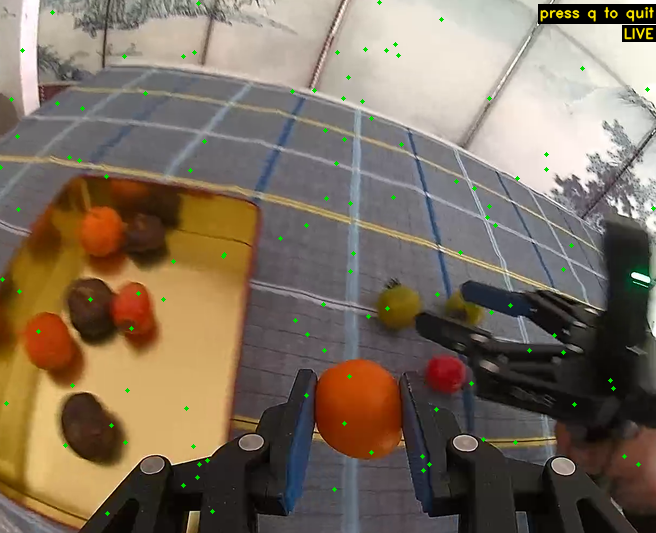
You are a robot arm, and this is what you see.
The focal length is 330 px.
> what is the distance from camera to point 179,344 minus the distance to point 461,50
-51 cm
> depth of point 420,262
34 cm
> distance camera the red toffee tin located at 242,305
24 cm
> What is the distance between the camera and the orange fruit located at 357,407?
10 cm
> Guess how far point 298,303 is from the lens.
26 cm
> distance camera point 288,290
27 cm
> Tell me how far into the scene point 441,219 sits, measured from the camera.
41 cm
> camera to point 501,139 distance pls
87 cm
